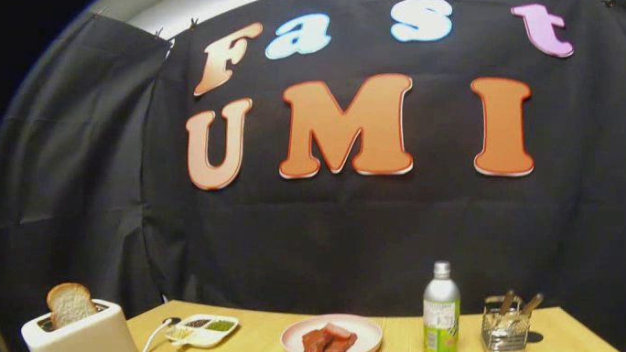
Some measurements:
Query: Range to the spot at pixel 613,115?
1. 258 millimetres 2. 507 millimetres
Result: 2.
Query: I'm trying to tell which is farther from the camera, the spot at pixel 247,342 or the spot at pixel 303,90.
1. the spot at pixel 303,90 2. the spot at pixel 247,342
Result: 1.
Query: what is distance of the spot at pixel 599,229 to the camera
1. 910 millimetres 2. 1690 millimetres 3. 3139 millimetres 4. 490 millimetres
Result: 4.
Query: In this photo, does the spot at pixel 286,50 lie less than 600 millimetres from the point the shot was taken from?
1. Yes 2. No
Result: 2.
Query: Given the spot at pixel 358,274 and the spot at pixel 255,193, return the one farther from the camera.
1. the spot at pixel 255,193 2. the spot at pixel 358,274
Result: 1.
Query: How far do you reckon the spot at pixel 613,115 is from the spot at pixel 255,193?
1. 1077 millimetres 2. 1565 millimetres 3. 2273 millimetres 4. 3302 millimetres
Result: 1.
